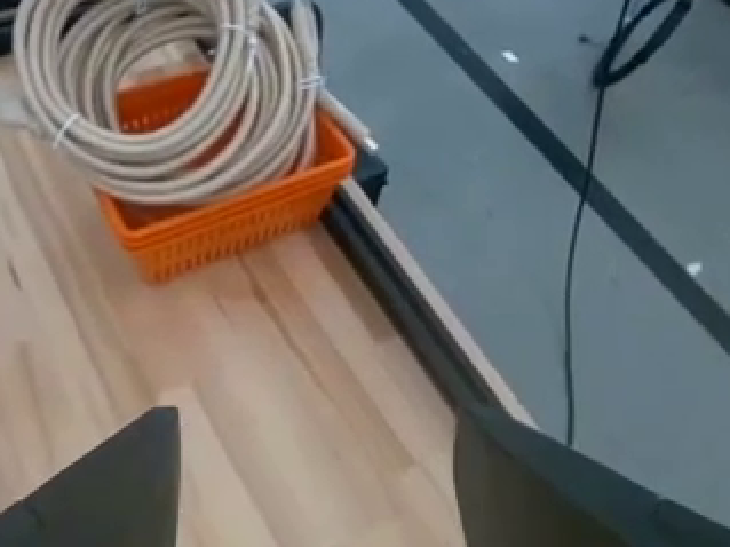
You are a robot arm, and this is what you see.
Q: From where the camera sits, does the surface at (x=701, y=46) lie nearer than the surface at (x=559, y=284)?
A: No
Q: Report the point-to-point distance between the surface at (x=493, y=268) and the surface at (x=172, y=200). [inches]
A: 49.2 in
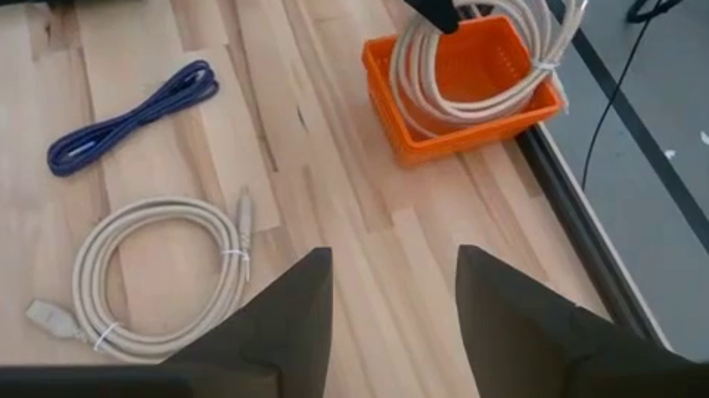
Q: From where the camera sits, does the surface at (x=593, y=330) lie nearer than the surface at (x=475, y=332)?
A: Yes
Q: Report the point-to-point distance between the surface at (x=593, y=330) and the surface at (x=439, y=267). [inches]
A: 14.2 in
